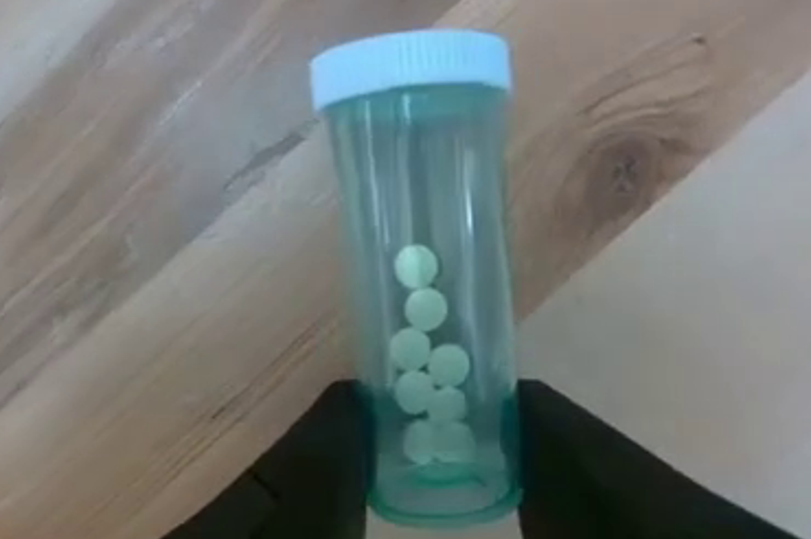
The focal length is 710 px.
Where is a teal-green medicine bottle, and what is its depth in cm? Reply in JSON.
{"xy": [410, 88], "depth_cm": 9.0}
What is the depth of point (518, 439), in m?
0.096
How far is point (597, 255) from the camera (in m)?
0.112
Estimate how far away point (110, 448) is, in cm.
11.3
